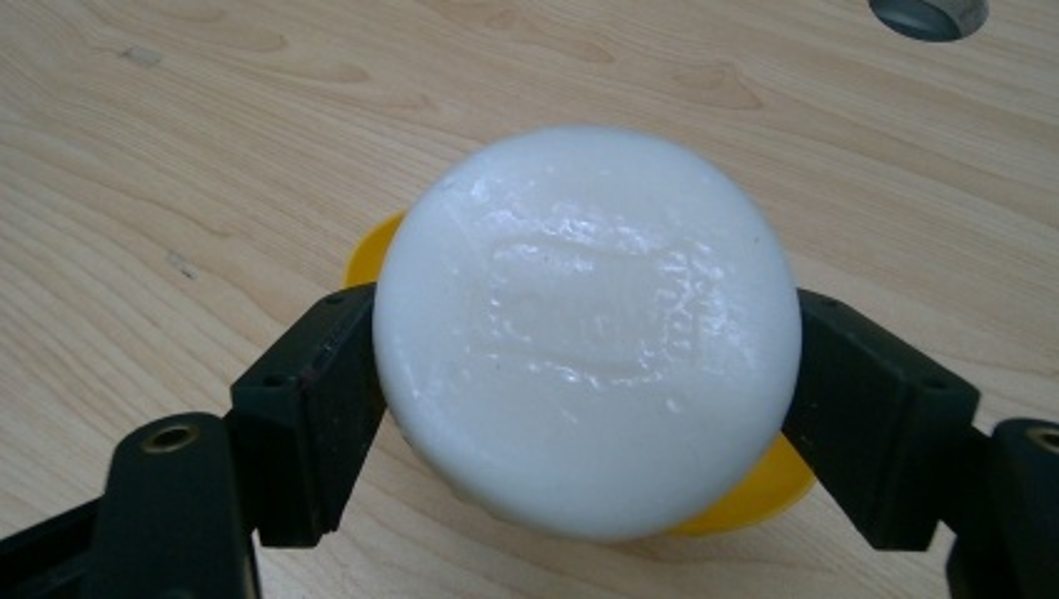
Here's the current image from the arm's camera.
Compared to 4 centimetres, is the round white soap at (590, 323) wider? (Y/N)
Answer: Y
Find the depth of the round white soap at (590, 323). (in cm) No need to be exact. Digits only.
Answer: 7
